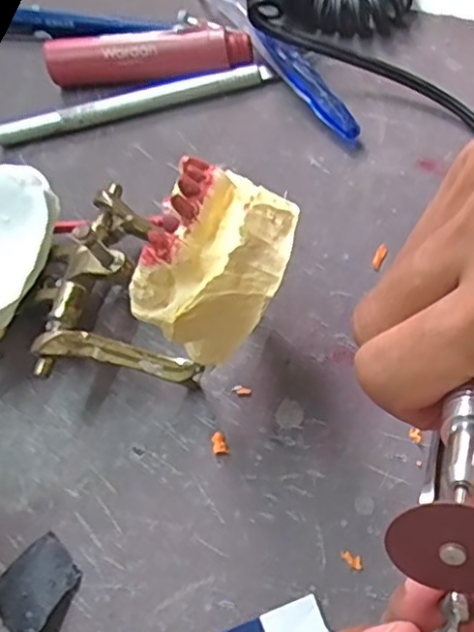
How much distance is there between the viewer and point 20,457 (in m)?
0.242

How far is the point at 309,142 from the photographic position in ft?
0.949

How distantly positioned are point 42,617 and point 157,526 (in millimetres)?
45

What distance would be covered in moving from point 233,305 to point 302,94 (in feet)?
0.478

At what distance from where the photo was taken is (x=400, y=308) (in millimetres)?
155

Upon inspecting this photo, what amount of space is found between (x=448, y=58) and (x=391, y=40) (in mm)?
29

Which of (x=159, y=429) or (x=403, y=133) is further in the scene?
(x=403, y=133)

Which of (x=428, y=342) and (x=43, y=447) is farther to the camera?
(x=43, y=447)

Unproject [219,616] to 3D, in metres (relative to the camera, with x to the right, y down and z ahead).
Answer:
(-0.006, 0.100, 0.201)

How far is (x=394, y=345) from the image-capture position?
146 mm

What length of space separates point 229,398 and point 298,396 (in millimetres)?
26

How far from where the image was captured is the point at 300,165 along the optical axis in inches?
11.21

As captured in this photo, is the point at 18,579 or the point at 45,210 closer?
the point at 18,579

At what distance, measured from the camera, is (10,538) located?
0.749 ft

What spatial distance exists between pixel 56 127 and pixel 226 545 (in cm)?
19.5

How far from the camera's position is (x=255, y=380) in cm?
24.0

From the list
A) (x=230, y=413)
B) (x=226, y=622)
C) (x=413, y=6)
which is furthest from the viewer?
(x=413, y=6)

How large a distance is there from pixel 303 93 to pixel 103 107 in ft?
0.281

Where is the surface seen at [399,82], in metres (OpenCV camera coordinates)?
(0.074, -0.101, 0.292)

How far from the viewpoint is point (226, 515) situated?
217mm

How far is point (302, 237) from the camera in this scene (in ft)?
0.873

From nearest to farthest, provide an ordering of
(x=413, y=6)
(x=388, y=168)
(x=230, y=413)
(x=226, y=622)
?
1. (x=226, y=622)
2. (x=230, y=413)
3. (x=388, y=168)
4. (x=413, y=6)

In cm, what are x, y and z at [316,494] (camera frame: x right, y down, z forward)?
(2.8, 6.3, 21.5)
